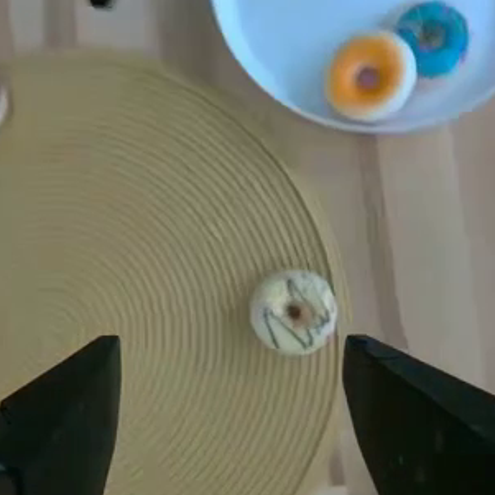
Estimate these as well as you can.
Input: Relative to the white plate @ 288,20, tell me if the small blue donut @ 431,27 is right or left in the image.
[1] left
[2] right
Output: 2
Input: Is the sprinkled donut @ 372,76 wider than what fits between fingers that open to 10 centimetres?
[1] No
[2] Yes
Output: 1
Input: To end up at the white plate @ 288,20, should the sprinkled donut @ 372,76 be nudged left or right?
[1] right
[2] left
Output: 2
